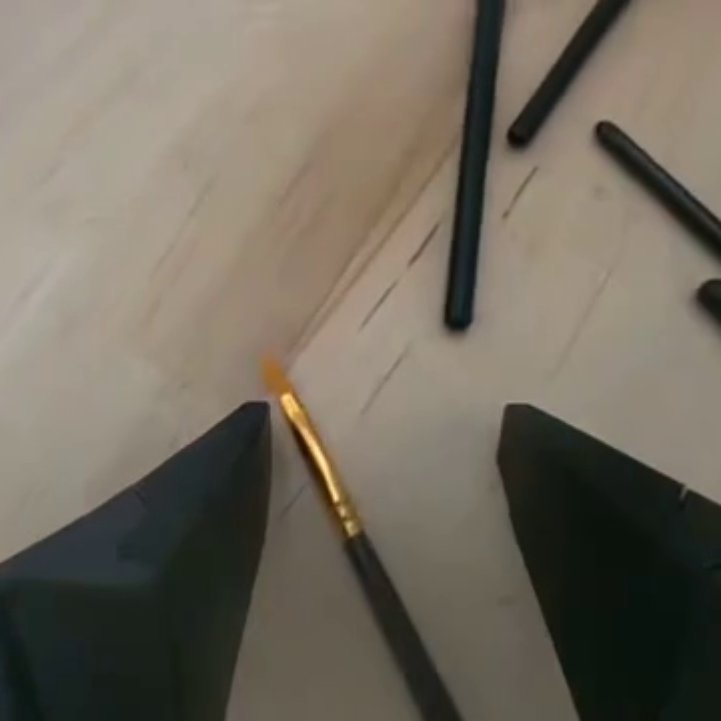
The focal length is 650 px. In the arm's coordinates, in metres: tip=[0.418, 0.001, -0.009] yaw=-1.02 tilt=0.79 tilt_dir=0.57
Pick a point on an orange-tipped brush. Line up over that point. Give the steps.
Orange-tipped brush: pixel (337, 491)
Going straight down, the gripper lands at: (397, 474)
Gap right in the image ~ -0.009 m
Gap up in the image ~ -0.004 m
Image right, in the arm's axes = (cos(yaw), sin(yaw)) = (cos(-1.02), sin(-1.02)) = (0.523, -0.852)
Image up, in the arm's axes = (-sin(yaw), cos(yaw)) = (0.852, 0.523)
Move = gap right * image right + gap up * image up = -0.009 * (0.523, -0.852) + (-0.004) * (0.852, 0.523) = (-0.008, 0.006) m
Goal = tip + move = (0.418, 0.001) + (-0.008, 0.006) = (0.410, 0.007) m
Length of the move = sqrt((-0.008)**2 + 0.006**2) = 0.010 m
Lined up to begin with (within 0.02 m)? 0.010 < 0.02, so yes
